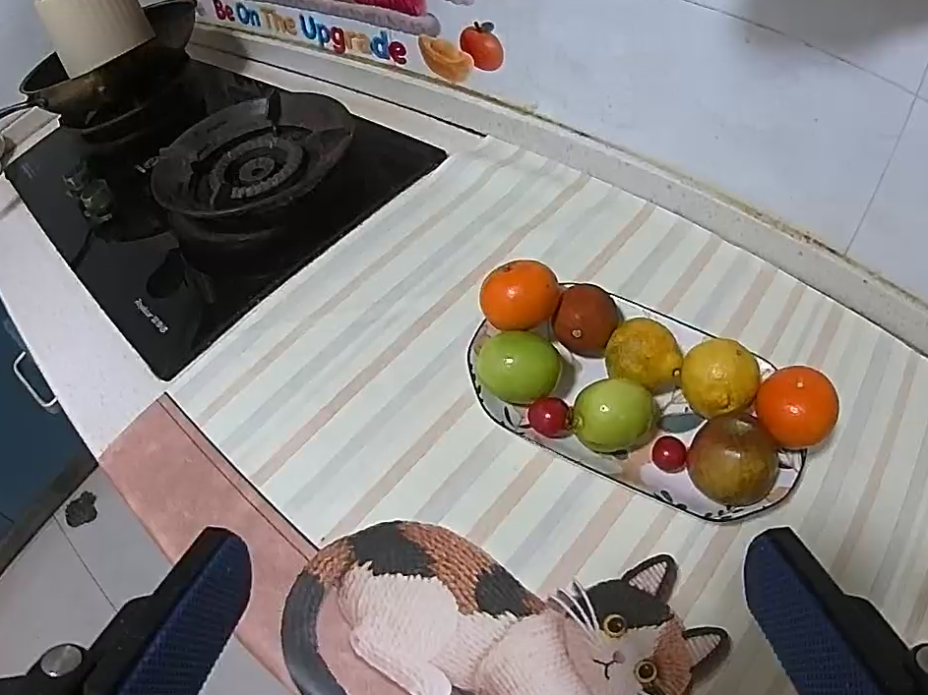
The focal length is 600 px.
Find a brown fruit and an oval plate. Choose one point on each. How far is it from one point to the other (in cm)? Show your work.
Brown fruit: pixel (586, 319), depth ~ 46.0 cm
Oval plate: pixel (635, 470), depth ~ 42.9 cm
Offset across the image ~ 11.6 cm
Depth offset = 46.0 - 42.9 = 3.1 cm
Total distance = sqrt(offset across the image**2 + depth offset**2) = sqrt(11.6**2 + 3.1**2) = 12.0 cm
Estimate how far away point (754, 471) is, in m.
0.372
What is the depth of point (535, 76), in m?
0.610
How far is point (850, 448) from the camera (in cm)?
44.3
